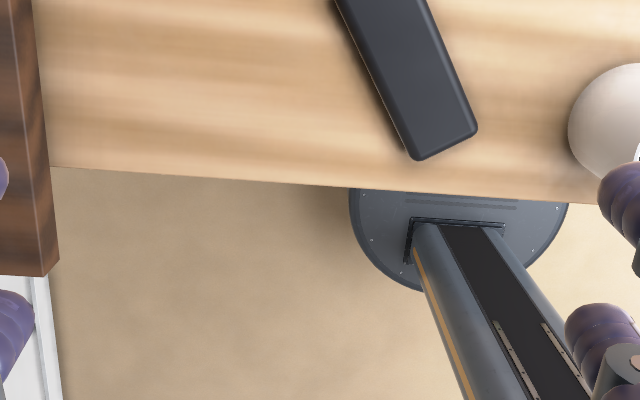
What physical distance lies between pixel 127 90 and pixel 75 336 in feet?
5.686

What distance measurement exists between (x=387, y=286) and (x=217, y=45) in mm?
1528

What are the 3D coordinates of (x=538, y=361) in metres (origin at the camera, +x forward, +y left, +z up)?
(0.927, -0.374, -0.276)

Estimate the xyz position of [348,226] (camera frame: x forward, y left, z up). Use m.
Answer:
(1.739, -0.091, -0.085)

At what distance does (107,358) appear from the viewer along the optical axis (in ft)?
6.279

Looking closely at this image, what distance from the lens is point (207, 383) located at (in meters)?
1.964

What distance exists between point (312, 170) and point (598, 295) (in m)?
1.764

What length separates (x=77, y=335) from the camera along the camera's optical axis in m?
1.875

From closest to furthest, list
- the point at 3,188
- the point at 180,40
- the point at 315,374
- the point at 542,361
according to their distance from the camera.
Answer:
the point at 3,188 → the point at 180,40 → the point at 542,361 → the point at 315,374

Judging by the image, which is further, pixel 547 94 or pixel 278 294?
pixel 278 294

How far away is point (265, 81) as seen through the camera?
393 mm

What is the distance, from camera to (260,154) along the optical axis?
16.28 inches

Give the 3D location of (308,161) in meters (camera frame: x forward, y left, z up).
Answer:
(0.416, 0.009, 0.030)

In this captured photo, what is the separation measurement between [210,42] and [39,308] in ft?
5.417

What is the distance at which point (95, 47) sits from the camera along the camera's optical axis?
0.381m

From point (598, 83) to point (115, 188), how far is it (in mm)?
1534

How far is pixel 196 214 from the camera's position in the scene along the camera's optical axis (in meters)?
1.713

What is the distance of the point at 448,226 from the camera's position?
1.429 meters

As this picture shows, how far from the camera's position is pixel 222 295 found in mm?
1826

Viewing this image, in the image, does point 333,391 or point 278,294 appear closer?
point 278,294

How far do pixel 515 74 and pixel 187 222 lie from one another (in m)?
1.452

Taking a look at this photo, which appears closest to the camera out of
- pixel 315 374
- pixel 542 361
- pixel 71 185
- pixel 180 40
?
pixel 180 40
